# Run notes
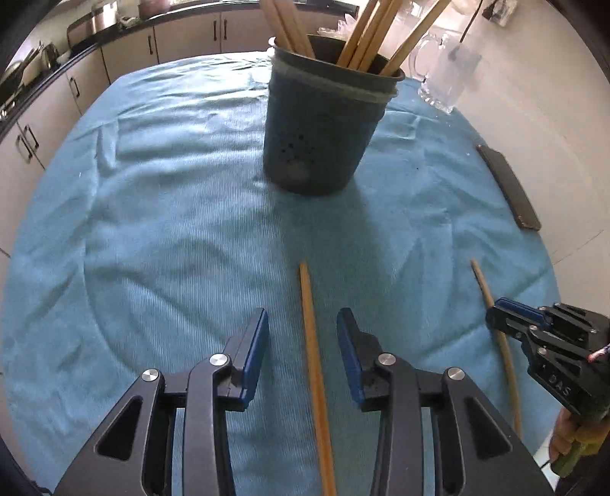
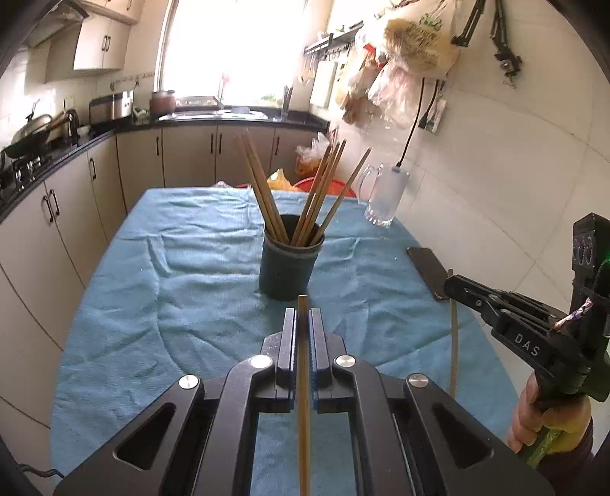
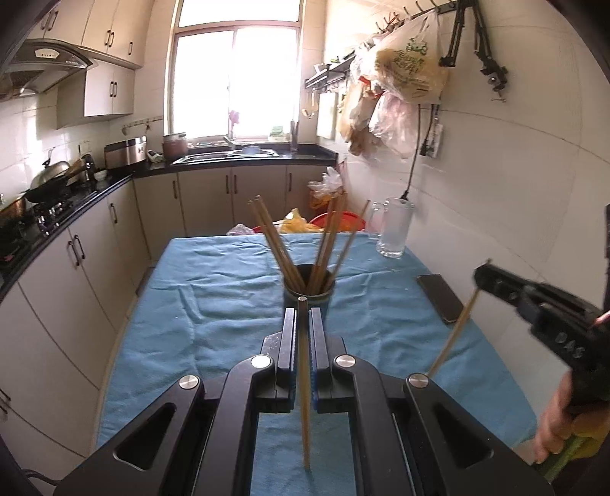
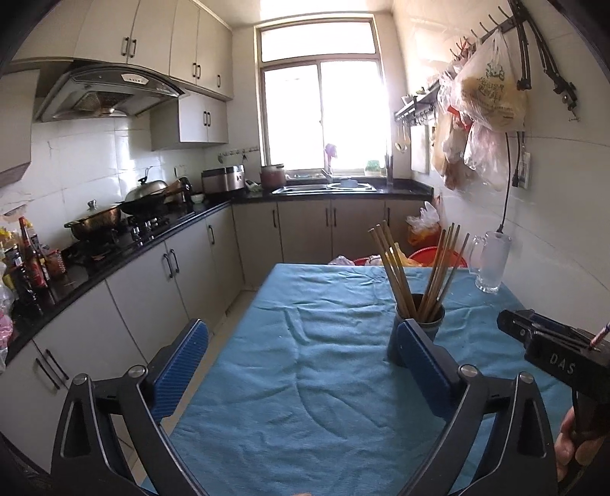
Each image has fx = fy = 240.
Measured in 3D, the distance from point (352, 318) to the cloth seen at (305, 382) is 18 cm.
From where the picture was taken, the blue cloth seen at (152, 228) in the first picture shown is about 14 cm away.
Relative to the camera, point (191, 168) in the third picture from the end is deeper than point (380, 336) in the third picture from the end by 103 cm.
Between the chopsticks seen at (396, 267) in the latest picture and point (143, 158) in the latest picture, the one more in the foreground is the chopsticks seen at (396, 267) in the latest picture.
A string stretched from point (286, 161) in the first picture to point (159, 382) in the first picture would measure 14 cm.
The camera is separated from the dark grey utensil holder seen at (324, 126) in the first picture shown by 11 cm.
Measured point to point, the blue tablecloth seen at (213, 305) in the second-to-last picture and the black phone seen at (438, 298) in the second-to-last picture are 49 cm apart.
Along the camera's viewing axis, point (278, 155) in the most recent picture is 211 cm out.
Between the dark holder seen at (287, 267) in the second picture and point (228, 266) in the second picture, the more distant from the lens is point (228, 266) in the second picture.
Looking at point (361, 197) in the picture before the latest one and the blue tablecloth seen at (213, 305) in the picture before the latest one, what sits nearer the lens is the blue tablecloth seen at (213, 305) in the picture before the latest one.
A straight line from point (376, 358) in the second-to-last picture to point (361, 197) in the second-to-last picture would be 101 cm long.
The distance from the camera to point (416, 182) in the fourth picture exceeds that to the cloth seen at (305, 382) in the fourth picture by 137 cm.
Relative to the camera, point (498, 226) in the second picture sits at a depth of 42 cm.
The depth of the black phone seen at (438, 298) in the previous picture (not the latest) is 47 cm.
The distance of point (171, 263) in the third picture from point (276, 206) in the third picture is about 115 cm.
